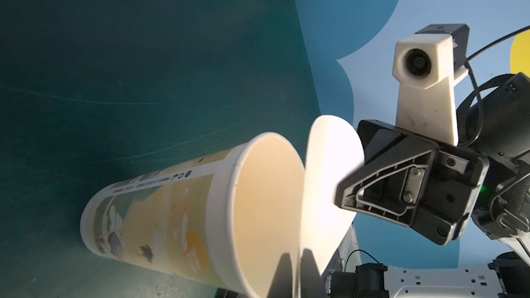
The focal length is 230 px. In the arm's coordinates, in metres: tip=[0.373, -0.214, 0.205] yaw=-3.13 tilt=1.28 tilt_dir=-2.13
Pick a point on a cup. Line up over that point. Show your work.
Cup: pixel (171, 206)
Going straight down, the gripper lands at: (137, 246)
Offset right in the picture ≈ -0.013 m, after correcting for the viewing angle (in raw pixels, the point is right of the landing spot)
Offset up in the picture ≈ 0.018 m
Picture right, in the arm's axes = (cos(yaw), sin(yaw)) = (cos(-3.13), sin(-3.13)) = (-1.000, -0.012)
Picture up, in the arm's axes = (-sin(yaw), cos(yaw)) = (0.012, -1.000)
Move = offset right × picture right + offset up × picture up = -0.013 × (-1.000, -0.012) + 0.018 × (0.012, -1.000) = (0.013, -0.018) m
Goal = tip + move = (0.373, -0.214) + (0.013, -0.018) = (0.386, -0.232) m
Distance to move = √(0.013² + (-0.018)²) = 0.022 m
Already lined up (within 0.02 m)? 0.022 ≥ 0.02, so no
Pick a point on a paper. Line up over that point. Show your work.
Paper: pixel (328, 185)
Going straight down, the gripper lands at: (137, 246)
Offset right in the picture ≈ 0.042 m
Offset up in the picture ≈ 0.032 m
Picture right, in the arm's axes = (cos(yaw), sin(yaw)) = (cos(-3.13), sin(-3.13)) = (-1.000, -0.012)
Picture up, in the arm's axes = (-sin(yaw), cos(yaw)) = (0.012, -1.000)
Move = offset right × picture right + offset up × picture up = 0.042 × (-1.000, -0.012) + 0.032 × (0.012, -1.000) = (-0.042, -0.033) m
Goal = tip + move = (0.373, -0.214) + (-0.042, -0.033) = (0.331, -0.247) m
Distance to move = √((-0.042)² + (-0.033)²) = 0.053 m
Already lined up (within 0.02 m)? 0.053 ≥ 0.02, so no
